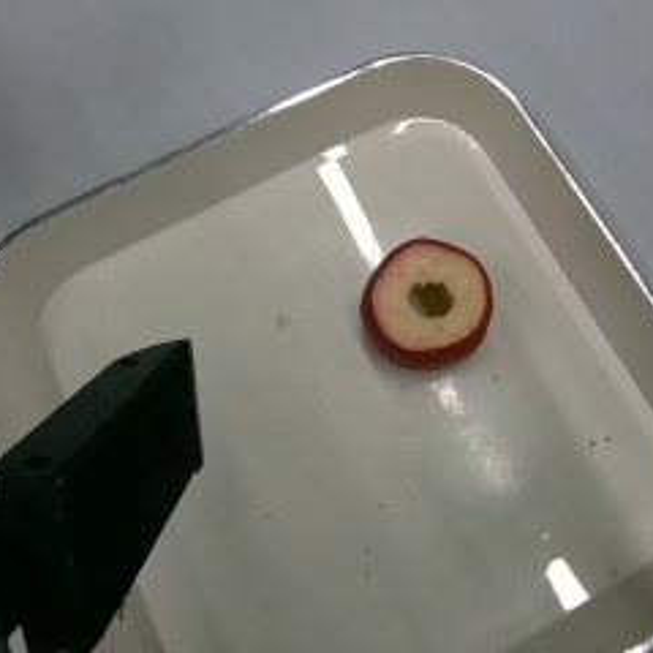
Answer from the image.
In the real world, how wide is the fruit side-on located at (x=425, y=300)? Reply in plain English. About 3 cm across.
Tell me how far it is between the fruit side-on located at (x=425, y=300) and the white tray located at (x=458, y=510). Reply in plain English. The distance is about 5 cm.
